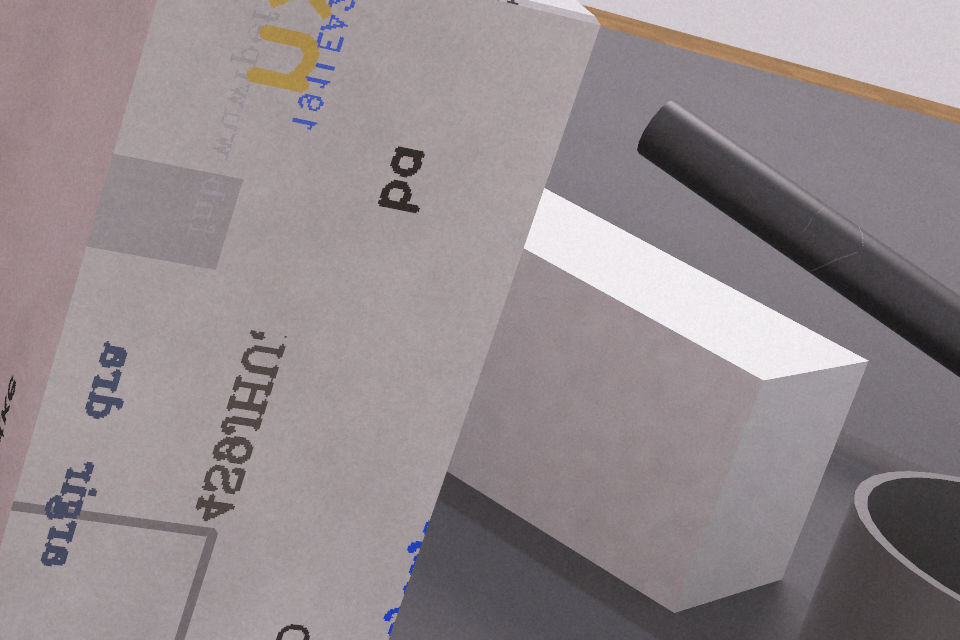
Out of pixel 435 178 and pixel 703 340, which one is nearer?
pixel 435 178

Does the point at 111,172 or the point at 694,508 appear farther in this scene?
the point at 694,508

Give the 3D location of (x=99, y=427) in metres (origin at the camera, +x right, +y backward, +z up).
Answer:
(-0.050, -0.335, -0.014)

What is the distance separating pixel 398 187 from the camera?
0.335 meters

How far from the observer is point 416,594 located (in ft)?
2.054

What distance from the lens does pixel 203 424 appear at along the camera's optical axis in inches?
13.37

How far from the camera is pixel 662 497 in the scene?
66.5cm

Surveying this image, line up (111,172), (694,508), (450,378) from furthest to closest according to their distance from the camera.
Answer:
(694,508) → (450,378) → (111,172)

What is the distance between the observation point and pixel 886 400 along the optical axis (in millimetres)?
898

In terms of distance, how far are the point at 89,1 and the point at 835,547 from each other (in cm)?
26.6

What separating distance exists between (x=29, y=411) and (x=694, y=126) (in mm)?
545

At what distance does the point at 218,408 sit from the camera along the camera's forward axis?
339mm

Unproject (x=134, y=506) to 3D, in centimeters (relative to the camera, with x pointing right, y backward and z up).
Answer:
(-4.6, -34.1, -2.5)

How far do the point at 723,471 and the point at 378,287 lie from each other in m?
0.325

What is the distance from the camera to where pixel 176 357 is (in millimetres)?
334

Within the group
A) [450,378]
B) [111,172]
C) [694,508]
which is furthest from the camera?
[694,508]

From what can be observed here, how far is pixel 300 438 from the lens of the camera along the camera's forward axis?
1.133 feet

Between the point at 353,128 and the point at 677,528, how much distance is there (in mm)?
350

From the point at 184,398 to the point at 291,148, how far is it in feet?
0.121

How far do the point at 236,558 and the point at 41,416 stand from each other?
0.119 ft

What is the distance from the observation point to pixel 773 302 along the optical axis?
96.8cm

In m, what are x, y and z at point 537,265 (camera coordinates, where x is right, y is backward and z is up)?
(0.015, -0.683, 0.015)

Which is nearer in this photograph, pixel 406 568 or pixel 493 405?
pixel 406 568
